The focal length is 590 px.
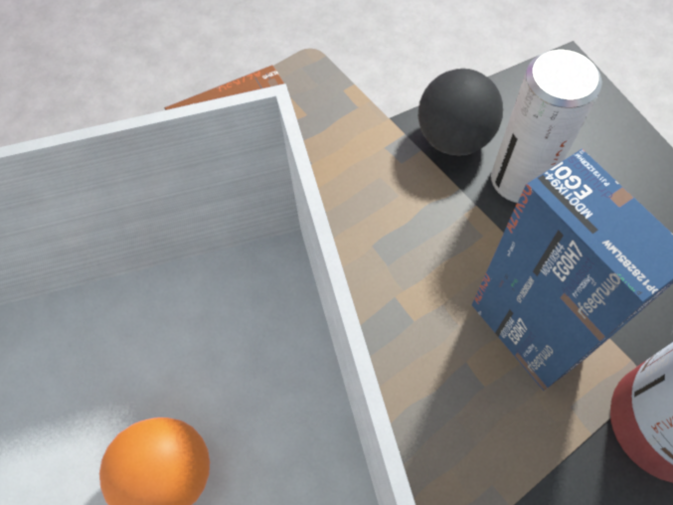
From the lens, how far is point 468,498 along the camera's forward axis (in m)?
0.414

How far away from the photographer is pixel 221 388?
454 millimetres

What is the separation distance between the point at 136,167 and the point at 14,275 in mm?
154

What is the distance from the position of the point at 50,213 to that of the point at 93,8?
1.563m

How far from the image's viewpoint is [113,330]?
1.569 feet

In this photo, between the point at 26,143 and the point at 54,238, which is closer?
the point at 26,143

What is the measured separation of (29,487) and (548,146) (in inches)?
17.83

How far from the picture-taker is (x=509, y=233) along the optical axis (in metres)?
0.365

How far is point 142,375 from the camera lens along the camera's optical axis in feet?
1.511

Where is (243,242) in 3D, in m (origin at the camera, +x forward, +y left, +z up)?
(0.507, 0.079, 0.009)

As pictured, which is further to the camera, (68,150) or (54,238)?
(54,238)

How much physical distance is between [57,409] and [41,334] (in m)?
0.064

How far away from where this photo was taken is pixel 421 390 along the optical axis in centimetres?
45.0

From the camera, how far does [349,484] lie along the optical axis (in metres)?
0.418

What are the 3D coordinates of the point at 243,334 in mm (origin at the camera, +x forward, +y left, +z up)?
(473, 74, -65)

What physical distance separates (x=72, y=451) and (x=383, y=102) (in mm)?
1263

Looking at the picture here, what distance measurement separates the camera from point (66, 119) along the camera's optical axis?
1.546m

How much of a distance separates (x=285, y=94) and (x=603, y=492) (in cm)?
35.0

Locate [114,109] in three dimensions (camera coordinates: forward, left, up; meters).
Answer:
(1.556, 0.570, 0.367)

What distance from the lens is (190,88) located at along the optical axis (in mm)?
1580
